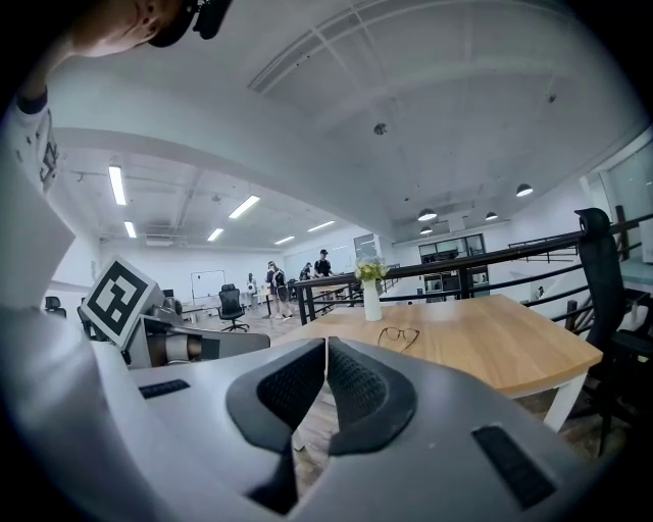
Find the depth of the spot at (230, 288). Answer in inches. 130.9 inches, roughly.
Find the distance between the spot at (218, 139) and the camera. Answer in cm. It's roughly 106.2 centimetres from the lens.
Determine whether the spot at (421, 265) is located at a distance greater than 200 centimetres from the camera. No
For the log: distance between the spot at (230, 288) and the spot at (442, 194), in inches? Estimated: 268.4 inches.
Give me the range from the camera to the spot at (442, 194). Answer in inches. 163.6 inches or so.
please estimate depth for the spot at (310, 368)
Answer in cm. The spot at (310, 368) sits about 8.8 centimetres away.
